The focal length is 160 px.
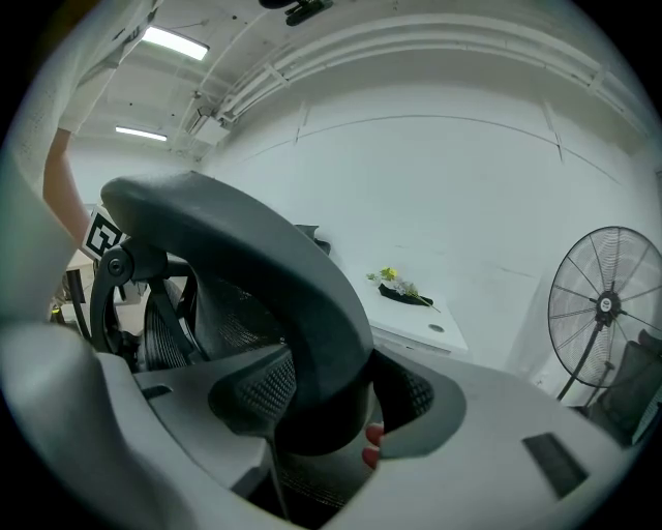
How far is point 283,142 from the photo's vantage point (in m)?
1.815

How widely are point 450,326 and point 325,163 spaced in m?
1.751

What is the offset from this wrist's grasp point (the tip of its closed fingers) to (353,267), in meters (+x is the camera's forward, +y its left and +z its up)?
(1.248, -0.226, 0.035)

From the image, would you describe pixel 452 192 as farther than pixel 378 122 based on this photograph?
No

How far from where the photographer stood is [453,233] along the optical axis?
37.11 inches

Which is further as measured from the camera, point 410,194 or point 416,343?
point 410,194

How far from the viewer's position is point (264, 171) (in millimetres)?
2017

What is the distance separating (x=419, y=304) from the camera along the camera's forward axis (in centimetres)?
93.6

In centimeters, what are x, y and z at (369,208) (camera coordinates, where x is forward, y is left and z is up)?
(126.5, -35.4, 48.5)

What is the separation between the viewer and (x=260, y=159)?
6.850 ft

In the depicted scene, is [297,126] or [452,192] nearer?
[452,192]

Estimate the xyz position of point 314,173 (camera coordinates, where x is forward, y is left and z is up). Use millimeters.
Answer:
(1549, 142, 998)

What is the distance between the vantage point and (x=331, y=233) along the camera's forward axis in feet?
4.793

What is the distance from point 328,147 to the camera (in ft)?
4.780

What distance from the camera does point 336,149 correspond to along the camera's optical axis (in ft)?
4.620

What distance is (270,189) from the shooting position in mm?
1928

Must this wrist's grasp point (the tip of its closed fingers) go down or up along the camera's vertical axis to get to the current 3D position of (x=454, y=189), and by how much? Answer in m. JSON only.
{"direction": "up", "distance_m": 0.616}

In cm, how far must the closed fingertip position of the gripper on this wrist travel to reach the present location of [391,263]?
119.5

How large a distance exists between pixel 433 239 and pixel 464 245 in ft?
0.763

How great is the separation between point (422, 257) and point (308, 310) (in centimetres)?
121.2

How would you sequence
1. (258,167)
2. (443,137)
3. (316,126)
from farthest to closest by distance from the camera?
(258,167) > (316,126) > (443,137)

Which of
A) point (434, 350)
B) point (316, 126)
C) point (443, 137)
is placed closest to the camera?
point (434, 350)

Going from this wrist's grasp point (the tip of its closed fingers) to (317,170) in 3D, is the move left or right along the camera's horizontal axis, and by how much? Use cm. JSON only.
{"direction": "left", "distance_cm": 11.3}

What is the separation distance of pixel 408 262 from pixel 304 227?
958 mm

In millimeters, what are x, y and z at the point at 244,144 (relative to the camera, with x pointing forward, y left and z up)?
(2404, 1637, 2377)

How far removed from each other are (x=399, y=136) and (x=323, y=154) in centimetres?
80.2

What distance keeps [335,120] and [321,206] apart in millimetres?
1073
